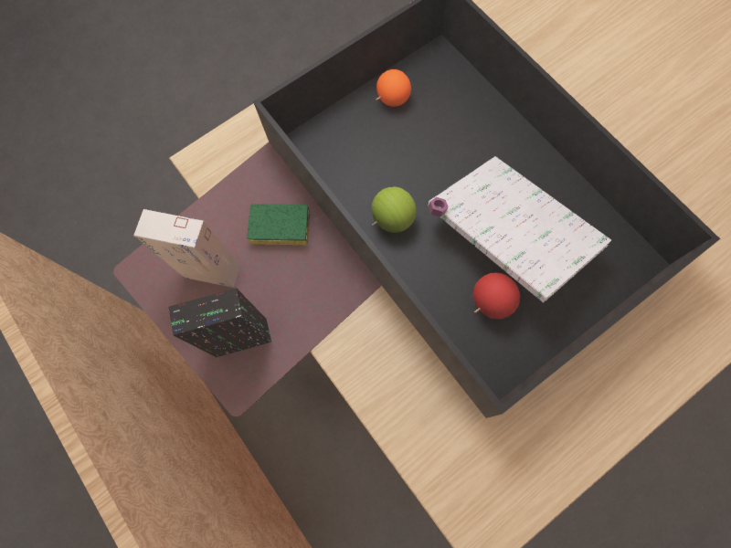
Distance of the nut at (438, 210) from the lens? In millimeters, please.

808mm

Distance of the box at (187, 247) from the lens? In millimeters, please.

706mm

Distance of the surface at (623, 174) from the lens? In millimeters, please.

821mm

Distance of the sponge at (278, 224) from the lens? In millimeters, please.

879mm

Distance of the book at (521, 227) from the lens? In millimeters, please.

814mm

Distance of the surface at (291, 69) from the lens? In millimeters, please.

1762mm

